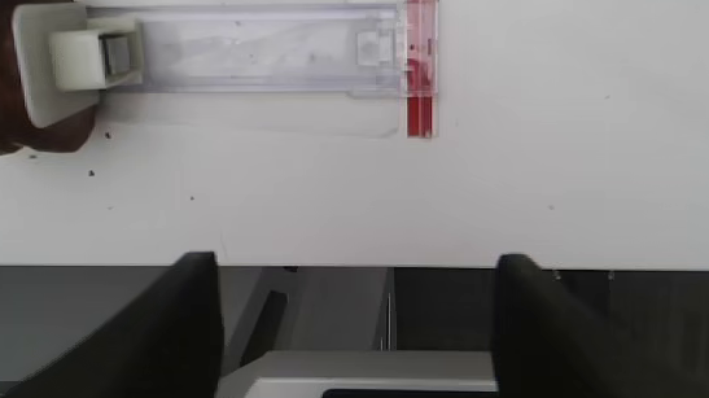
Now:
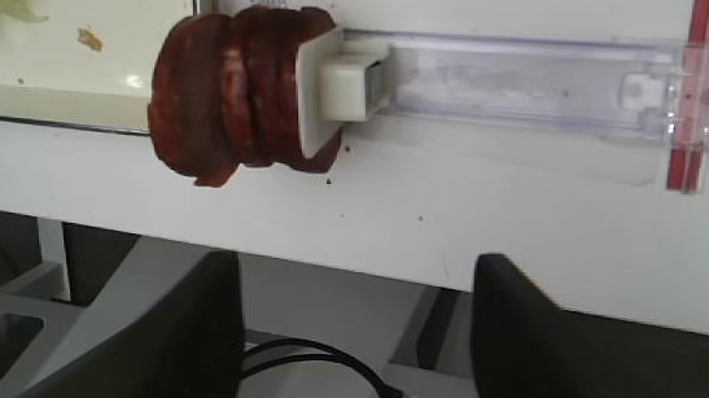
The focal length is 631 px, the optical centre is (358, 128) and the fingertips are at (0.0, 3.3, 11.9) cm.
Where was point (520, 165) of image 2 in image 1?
[280, 130]
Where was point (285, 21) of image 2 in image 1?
out of view
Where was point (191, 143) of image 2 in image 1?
out of view
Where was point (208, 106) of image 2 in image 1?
out of view
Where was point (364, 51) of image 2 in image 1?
[108, 25]
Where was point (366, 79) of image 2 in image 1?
[103, 46]
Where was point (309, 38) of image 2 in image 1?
[30, 3]
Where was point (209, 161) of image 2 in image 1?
out of view
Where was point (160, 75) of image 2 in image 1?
out of view
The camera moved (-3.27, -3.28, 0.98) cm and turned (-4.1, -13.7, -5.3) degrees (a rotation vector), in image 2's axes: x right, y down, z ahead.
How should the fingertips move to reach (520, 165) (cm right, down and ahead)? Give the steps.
Match in image 1: (280, 130)
Lens distortion: small
With the camera's turn undone = (280, 130) rotated by (4.1, 13.7, 5.3) degrees = (434, 84)
Parallax in x = 434 - 520 = -86 px
Pixels from centre = 434 - 358 = 76 px
Depth = (focal length * move right - pixels from centre * move ahead) / parallax = (631 * (-3.27) - 76 * 0.98) / (-86) = (-2063.37 - 74.48) / (-86) = -2137.85 / (-86) = 24.9 cm
Right of the camera = (x - centre x) * depth / focal length = (520 - 358) * 24.9 / 631 = 6.4 cm
Down from the camera = (y - centre y) * depth / focal length = (165 - 128) * 24.9 / 631 = 1.5 cm
Offset = (right, down, depth) - fingertips = (6.4, 1.5, 24.9) - (0.0, 3.3, 11.9) = (6.4, -1.8, 13.0) cm
Would closing now pinch that exact spot? no
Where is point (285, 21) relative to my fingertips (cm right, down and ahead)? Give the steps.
Match in image 1: out of view, so can't triangulate
Depth by eye: about 22.0 cm
Right of the camera = (x - centre x) * depth / focal length = (285 - 358) * 22.0 / 631 = -2.5 cm
Down from the camera = (y - centre y) * depth / focal length = (21 - 128) * 22.0 / 631 = -3.7 cm
Offset = (right, down, depth) - fingertips = (-2.5, -3.7, 22.0) - (0.0, 3.3, 11.9) = (-2.5, -7.0, 10.1) cm
Would closing now pinch that exact spot? no
